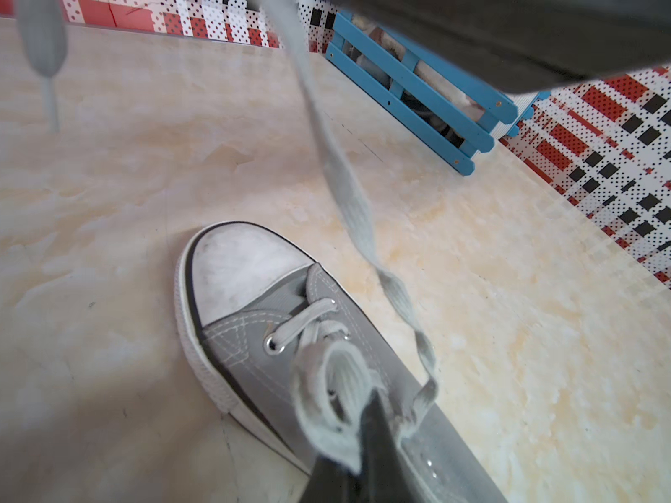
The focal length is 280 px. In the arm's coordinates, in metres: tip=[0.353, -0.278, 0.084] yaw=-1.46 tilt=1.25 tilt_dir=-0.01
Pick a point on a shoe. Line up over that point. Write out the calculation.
Shoe: at (247, 280)
Spot straight below the gripper: (303, 451)
Error right in the image ≈ -0.047 m
Error up in the image ≈ 0.059 m
Image right, in the arm's axes = (cos(yaw), sin(yaw)) = (cos(-1.46), sin(-1.46)) = (0.111, -0.994)
Image up, in the arm's axes = (-sin(yaw), cos(yaw)) = (0.994, 0.111)
Move = error right * image right + error up * image up = -0.047 * (0.111, -0.994) + 0.059 * (0.994, 0.111) = (0.053, 0.053) m
Goal = tip + move = (0.353, -0.278) + (0.053, 0.053) = (0.406, -0.225) m
Distance to move = sqrt(0.053^2 + 0.053^2) = 0.075 m
Already lined up (within 0.02 m)? 0.075 >= 0.02, so no
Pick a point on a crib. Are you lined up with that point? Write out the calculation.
Crib: at (507, 109)
Spot straight below the gripper: (303, 451)
Error right in the image ≈ 0.186 m
Error up in the image ≈ 0.321 m
Image right, in the arm's axes = (cos(yaw), sin(yaw)) = (cos(-1.46), sin(-1.46)) = (0.111, -0.994)
Image up, in the arm's axes = (-sin(yaw), cos(yaw)) = (0.994, 0.111)
Move = error right * image right + error up * image up = 0.186 * (0.111, -0.994) + 0.321 * (0.994, 0.111) = (0.340, -0.149) m
Goal = tip + move = (0.353, -0.278) + (0.340, -0.149) = (0.693, -0.427) m
Distance to move = sqrt(0.340^2 + (-0.149)^2) = 0.371 m
Lined up (within 0.02 m)? 0.371 >= 0.02, so no
